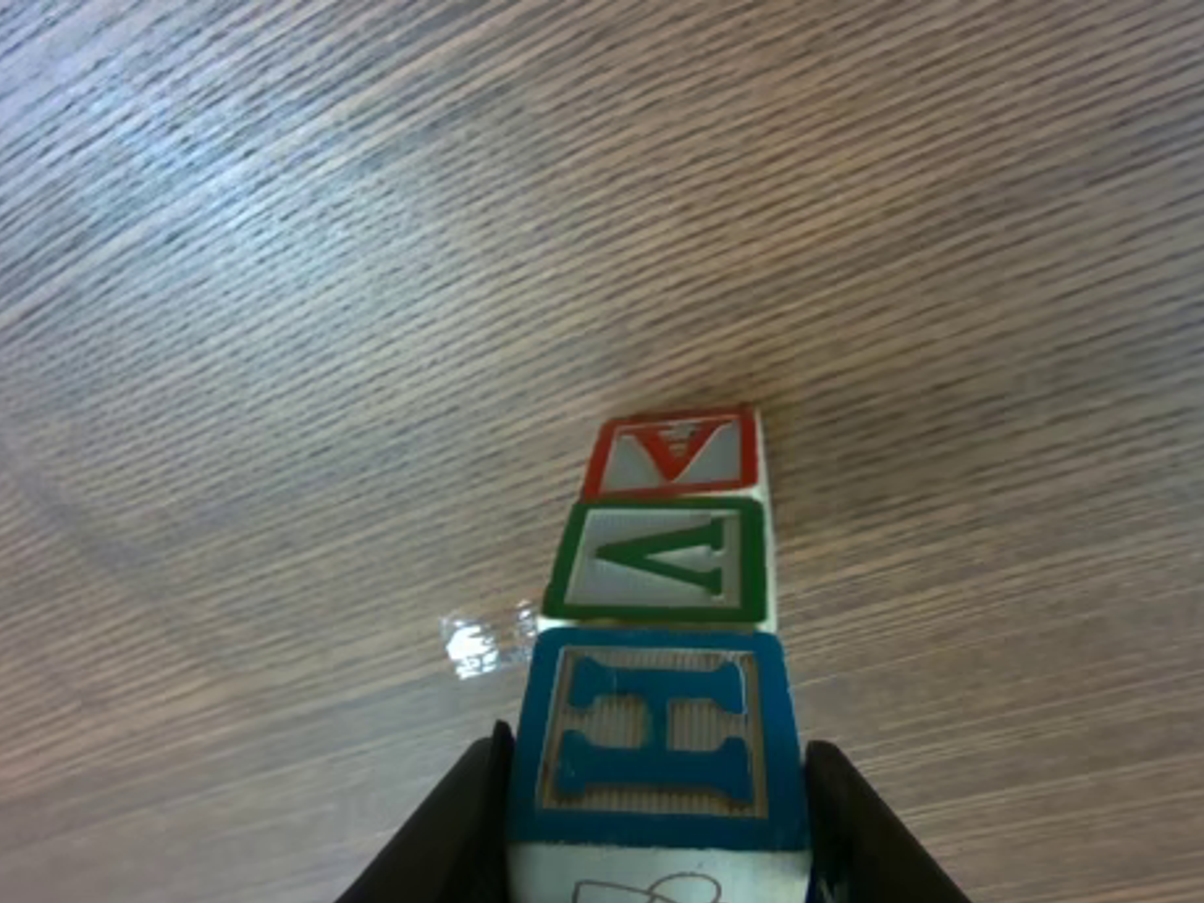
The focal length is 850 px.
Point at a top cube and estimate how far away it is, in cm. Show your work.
Position in the image: (664, 455)
Edges: (595, 455), (760, 449)
Size in the image = √((760 - 595)² + (455 - 449)²) = 165 px
Real size ≈ 2.9 cm
Depth = focal length · real size / size in the image = 850 · 2.9 / 165 = 14.9 cm
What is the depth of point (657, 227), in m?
0.14
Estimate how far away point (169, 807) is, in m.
0.24
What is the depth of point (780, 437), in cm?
16.2
